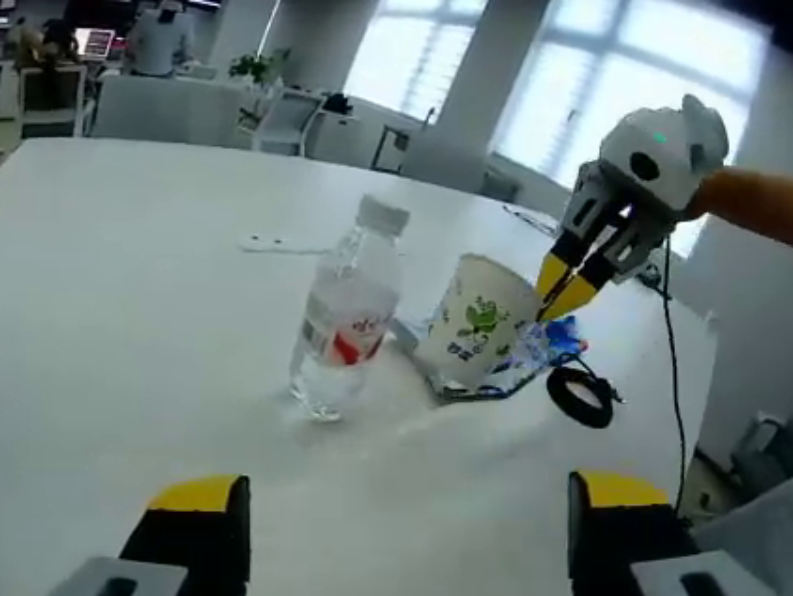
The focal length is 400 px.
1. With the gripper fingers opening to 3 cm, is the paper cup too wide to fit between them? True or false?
True.
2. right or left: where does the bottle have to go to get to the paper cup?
Right.
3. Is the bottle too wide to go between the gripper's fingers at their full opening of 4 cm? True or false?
True.
